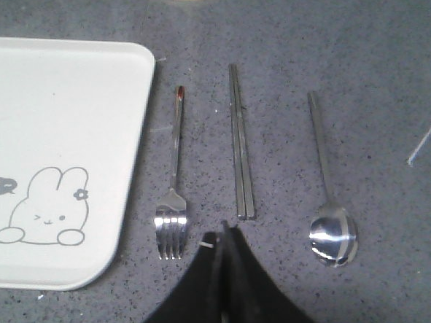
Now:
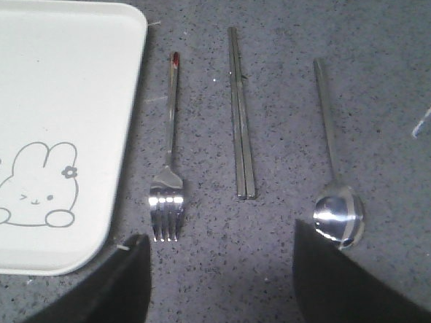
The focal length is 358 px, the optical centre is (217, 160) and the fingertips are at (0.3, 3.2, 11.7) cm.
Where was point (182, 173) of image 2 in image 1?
[186, 196]
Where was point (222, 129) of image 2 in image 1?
[223, 155]
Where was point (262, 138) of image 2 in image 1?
[261, 163]
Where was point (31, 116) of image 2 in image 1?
[46, 143]
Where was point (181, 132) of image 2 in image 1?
[185, 157]
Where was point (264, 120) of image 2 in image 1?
[262, 147]
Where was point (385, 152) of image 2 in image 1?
[376, 176]
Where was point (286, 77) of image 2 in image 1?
[283, 108]
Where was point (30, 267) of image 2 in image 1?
[43, 282]
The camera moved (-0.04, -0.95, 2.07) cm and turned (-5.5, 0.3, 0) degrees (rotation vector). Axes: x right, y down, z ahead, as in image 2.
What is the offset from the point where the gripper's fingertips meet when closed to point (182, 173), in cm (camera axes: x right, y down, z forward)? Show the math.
Same point in image 1: (186, 196)
Lens distortion: small, but the parallax is too slight for a reliable depth
Depth by eye ≈ 28.3 cm
Right of the camera = (x - centre x) × depth / focal length = (182 - 217) × 28.3 / 358 = -2.8 cm
Down from the camera = (y - centre y) × depth / focal length = (173 - 160) × 28.3 / 358 = 1.0 cm
Offset = (right, down, depth) - fingertips = (-2.8, 1.0, 28.3) - (0.3, 3.2, 11.7) = (-3.1, -2.2, 16.6) cm
If I closed now, would that point be between the fingertips? no
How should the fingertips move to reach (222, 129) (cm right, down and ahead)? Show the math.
Same point in image 1: (223, 155)
Lens distortion: small
Without the rotation = (223, 155) rotated by (5.5, -0.3, 0) degrees = (221, 120)
Shift in y = 120 - 129 = -9 px, too small to triangulate
Depth by eye ≈ 30.5 cm
Right of the camera = (x - centre x) × depth / focal length = (222 - 217) × 30.5 / 358 = 0.4 cm
Down from the camera = (y - centre y) × depth / focal length = (129 - 160) × 30.5 / 358 = -2.6 cm
Offset = (right, down, depth) - fingertips = (0.4, -2.6, 30.5) - (0.3, 3.2, 11.7) = (0.1, -5.8, 18.8) cm
If I closed now, would that point be between the fingertips? no
